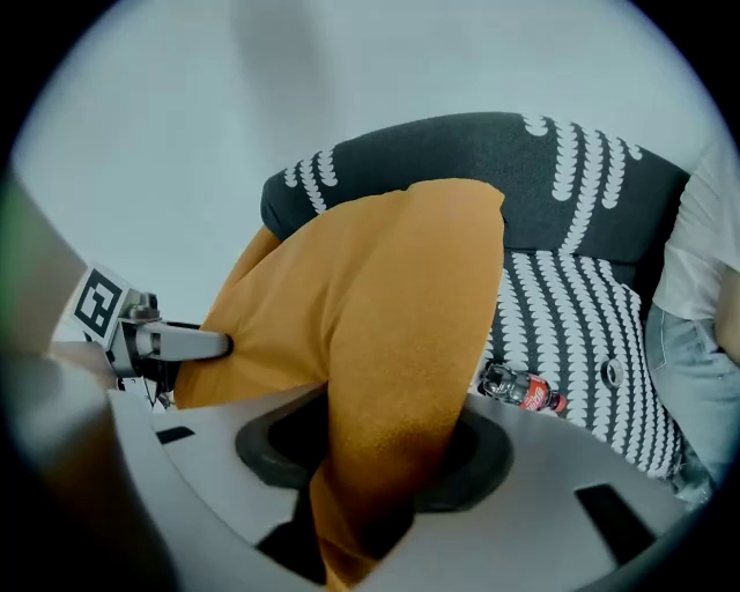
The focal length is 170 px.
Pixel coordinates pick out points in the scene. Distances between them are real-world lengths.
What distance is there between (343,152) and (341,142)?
0.033 m

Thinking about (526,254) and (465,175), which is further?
(526,254)

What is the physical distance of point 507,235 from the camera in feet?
1.114

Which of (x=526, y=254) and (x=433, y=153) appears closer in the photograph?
(x=433, y=153)

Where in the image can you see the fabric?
(398, 302)

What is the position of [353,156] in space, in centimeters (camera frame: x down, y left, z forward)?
(-32.8, 4.5, 34.6)

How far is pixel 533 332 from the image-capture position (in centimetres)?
26.1

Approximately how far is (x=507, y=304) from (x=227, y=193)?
39.47 inches

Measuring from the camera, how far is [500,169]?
0.823 feet

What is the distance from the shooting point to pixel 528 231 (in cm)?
31.0

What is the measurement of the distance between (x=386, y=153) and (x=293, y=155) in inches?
11.47

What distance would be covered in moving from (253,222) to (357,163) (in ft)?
1.668

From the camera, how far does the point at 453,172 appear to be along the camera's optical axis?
0.965 feet

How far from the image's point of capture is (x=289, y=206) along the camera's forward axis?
0.489m

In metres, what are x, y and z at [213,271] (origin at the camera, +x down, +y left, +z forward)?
(-0.105, 0.671, 0.584)

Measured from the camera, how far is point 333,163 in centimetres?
36.7

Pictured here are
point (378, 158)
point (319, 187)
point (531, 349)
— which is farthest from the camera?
point (319, 187)

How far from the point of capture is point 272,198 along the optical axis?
19.32 inches
